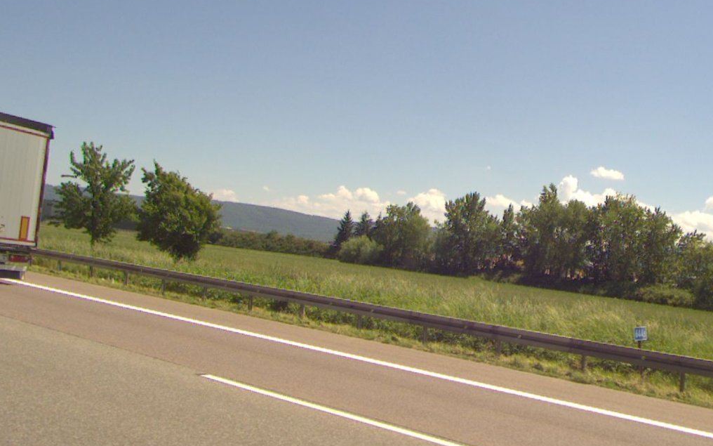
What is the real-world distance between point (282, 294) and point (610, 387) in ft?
30.7

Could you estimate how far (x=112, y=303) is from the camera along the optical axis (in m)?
17.8

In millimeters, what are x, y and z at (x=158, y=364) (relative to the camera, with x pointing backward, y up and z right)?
(-9373, -1775, -2503)

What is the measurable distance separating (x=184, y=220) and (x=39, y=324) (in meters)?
19.7

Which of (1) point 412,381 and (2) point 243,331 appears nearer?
(1) point 412,381

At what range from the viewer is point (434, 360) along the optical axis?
13258 millimetres

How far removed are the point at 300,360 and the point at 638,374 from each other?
7534 mm

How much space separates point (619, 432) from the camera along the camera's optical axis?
311 inches

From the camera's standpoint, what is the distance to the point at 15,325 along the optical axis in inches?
455

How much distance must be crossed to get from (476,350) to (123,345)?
28.8 ft

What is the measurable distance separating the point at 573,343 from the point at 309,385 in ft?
21.3

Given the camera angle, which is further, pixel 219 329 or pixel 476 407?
pixel 219 329

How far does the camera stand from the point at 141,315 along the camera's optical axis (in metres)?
15.4

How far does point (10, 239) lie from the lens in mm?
18054

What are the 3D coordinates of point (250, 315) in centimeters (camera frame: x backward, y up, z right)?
(-1854, -233, -267)

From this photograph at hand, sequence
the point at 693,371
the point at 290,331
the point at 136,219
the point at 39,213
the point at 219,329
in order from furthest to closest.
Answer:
the point at 136,219, the point at 39,213, the point at 290,331, the point at 219,329, the point at 693,371

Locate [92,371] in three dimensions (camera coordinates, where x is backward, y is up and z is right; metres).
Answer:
(-8.38, -1.64, -2.94)

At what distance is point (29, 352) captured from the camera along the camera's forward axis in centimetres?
914

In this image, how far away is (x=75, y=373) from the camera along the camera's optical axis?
26.7ft

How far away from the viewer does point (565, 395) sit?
34.6 feet

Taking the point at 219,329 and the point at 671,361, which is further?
the point at 219,329

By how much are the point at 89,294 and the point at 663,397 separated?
14.6 metres

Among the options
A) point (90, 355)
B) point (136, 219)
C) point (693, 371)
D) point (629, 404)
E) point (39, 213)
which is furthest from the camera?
point (136, 219)
